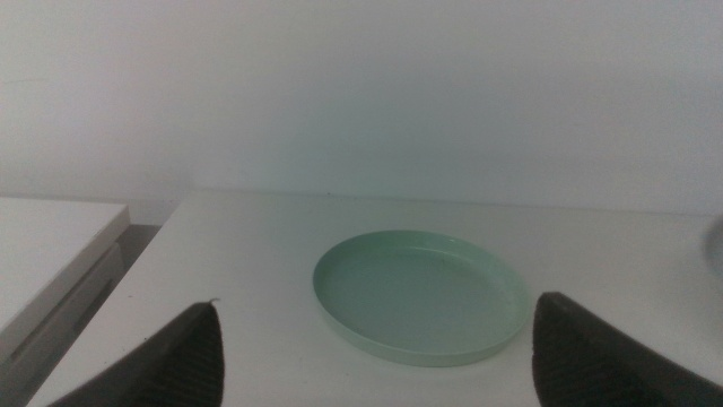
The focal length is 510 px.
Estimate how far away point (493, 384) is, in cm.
37.3
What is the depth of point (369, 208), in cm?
63.4
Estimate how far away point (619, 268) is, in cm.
53.1
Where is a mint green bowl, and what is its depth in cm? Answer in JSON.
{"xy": [425, 301], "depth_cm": 46.1}
